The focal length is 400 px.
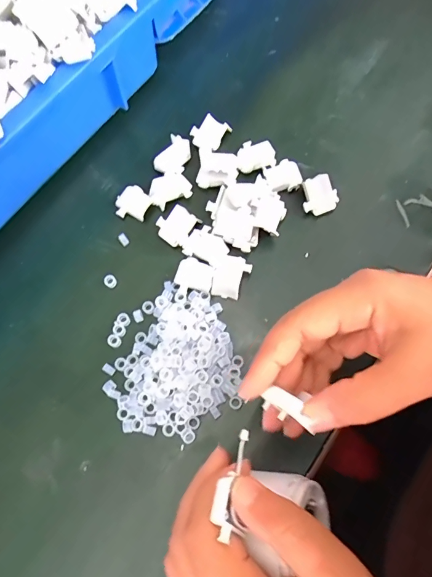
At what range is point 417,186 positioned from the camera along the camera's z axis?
0.34m

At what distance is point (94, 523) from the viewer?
0.859 feet

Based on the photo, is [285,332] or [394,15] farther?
[394,15]

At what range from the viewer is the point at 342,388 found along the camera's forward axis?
0.19 m

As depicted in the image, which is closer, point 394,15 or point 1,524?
point 1,524

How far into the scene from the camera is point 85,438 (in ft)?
0.91

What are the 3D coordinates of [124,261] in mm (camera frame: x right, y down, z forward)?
(-76, -23, 329)

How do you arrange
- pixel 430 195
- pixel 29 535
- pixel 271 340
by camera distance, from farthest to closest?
pixel 430 195 → pixel 29 535 → pixel 271 340

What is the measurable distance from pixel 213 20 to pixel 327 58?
0.13 m

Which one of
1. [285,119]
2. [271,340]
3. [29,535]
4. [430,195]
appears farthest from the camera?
[285,119]

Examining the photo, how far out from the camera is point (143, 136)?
0.38 metres

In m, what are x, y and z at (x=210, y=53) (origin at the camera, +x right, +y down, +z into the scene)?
(-0.005, -0.241, 0.411)

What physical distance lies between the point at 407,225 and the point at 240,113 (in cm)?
17.9

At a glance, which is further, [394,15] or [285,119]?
[394,15]

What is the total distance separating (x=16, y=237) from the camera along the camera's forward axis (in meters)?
0.35

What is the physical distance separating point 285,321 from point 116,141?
0.876 feet

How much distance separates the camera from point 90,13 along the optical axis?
0.978 ft

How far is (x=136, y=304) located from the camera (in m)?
0.31

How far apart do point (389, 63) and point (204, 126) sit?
7.57 inches

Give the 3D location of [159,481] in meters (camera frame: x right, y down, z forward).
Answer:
(-0.038, 0.128, 0.267)

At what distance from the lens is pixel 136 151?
369 millimetres

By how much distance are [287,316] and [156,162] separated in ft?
0.70

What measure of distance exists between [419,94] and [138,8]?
10.04 inches
